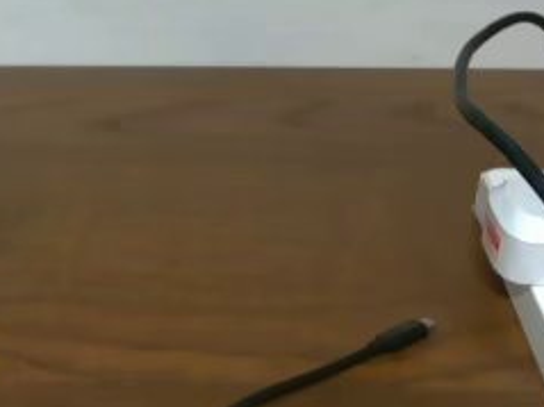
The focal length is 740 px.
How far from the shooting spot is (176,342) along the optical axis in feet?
1.123

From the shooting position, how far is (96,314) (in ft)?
1.172

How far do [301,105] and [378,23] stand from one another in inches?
4.27

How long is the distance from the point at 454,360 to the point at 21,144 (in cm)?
32.1

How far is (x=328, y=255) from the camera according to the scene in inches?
15.77

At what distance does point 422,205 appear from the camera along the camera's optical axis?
0.441 m

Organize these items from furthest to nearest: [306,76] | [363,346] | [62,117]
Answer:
1. [306,76]
2. [62,117]
3. [363,346]

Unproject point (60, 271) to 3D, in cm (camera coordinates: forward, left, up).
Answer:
(38.4, 11.0, -3.5)

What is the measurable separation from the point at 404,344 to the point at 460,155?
18.9cm

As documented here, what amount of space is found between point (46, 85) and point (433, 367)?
39.1 centimetres

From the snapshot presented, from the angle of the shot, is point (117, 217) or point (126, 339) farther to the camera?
point (117, 217)

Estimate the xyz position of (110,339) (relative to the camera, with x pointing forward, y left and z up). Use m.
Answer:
(0.344, 0.075, -0.063)

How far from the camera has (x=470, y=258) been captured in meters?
0.400

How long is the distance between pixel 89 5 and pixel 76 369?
357 mm

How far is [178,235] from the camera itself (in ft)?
1.351

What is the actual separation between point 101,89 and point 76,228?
0.189 m

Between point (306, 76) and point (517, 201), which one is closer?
point (517, 201)

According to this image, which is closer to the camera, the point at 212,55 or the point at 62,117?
the point at 62,117

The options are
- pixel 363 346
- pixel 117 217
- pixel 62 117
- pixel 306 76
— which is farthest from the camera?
pixel 306 76

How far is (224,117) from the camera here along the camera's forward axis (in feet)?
1.760

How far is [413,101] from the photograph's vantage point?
22.07 inches

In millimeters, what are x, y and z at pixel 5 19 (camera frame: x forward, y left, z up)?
(594, 218, 151)

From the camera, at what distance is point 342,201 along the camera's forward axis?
44.4 centimetres
